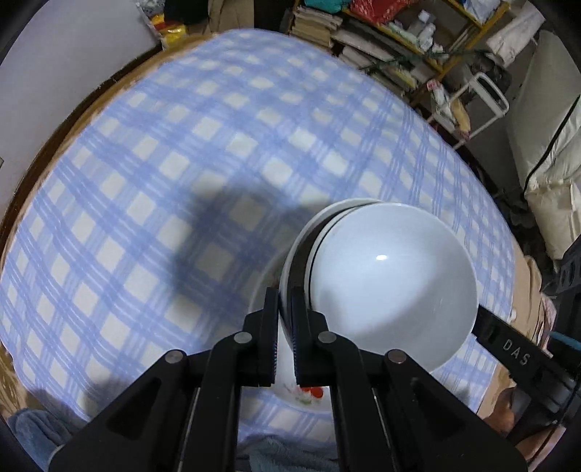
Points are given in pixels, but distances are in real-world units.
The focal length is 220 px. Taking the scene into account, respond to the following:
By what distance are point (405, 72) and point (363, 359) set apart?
3.688 ft

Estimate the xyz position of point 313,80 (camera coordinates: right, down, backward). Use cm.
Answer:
(4.2, -25.0, -29.5)

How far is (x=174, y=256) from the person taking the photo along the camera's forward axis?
0.626ft

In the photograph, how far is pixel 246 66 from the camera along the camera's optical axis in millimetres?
268

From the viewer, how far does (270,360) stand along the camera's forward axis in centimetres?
6.8

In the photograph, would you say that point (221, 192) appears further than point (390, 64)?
No

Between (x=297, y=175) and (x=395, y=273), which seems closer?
(x=395, y=273)

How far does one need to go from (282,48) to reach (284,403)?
0.534 m

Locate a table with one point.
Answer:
(120, 84)

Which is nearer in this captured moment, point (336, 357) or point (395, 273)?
point (336, 357)

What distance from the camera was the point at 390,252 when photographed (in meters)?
0.141

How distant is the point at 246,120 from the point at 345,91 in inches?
7.42

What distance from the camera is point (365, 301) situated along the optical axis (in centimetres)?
14.6

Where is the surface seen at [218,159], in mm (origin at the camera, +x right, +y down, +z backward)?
(-73, -81, -220)

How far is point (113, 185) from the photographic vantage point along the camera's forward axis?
0.186 m

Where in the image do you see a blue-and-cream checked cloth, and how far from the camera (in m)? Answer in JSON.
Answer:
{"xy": [181, 163], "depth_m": 0.210}

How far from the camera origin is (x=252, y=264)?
8.19 inches

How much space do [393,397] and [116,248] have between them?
0.240 metres

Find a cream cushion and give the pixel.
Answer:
(548,138)

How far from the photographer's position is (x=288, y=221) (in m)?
0.226
